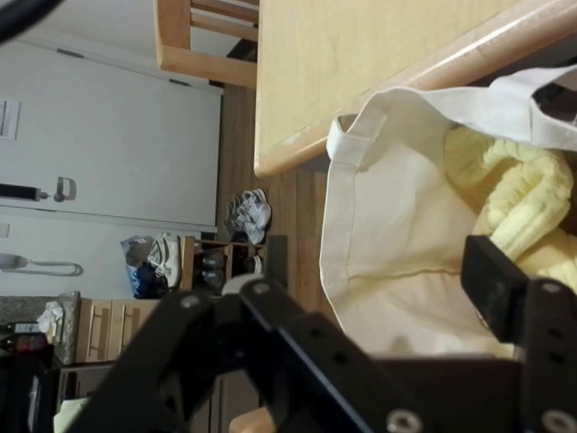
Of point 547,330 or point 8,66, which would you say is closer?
point 547,330

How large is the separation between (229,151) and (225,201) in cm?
31.0

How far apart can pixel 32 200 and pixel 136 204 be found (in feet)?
1.665

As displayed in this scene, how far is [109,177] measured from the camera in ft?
8.181

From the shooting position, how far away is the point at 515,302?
0.128 m

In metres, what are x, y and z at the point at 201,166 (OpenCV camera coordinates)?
(-0.544, -0.315, 2.780)

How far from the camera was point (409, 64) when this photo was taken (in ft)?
1.203

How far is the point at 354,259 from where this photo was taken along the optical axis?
1.351 feet

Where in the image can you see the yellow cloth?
[532, 192]

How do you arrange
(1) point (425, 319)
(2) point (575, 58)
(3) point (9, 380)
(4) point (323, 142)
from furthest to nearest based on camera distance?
(3) point (9, 380) → (4) point (323, 142) → (1) point (425, 319) → (2) point (575, 58)

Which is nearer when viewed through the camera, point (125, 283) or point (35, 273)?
point (35, 273)

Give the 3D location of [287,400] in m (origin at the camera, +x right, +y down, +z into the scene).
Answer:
(0.000, 0.043, 0.102)

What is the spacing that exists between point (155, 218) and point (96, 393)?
8.478 feet

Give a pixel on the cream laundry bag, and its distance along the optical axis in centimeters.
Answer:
(410, 198), 42.1 centimeters

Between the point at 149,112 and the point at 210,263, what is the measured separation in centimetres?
125.3

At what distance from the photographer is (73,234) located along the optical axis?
7.666 feet

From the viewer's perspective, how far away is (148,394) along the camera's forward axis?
0.084 meters

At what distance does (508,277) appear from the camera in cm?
13.1

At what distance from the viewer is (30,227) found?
2.252m
